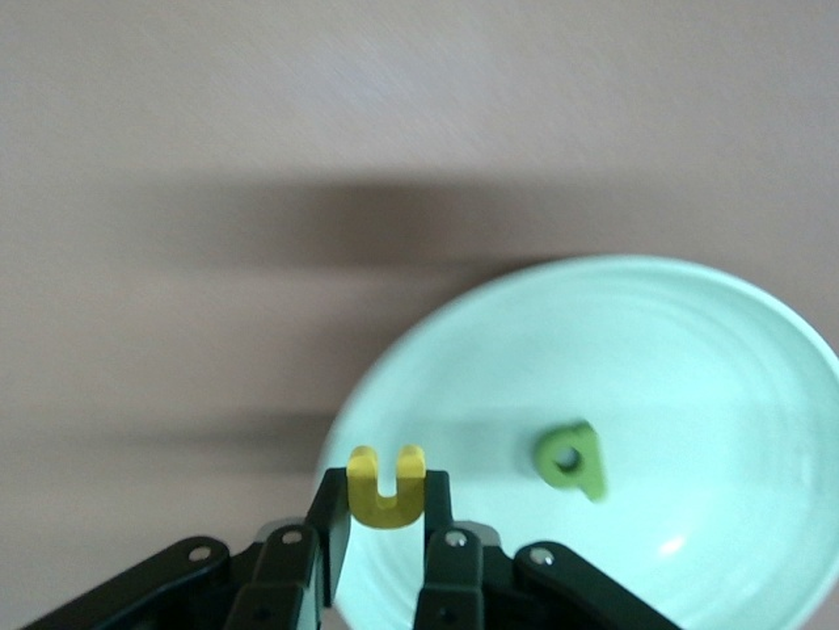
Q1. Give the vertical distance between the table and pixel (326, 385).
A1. 0.0 centimetres

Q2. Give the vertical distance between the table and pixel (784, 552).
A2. 1.5 centimetres

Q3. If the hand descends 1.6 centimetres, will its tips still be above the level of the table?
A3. yes

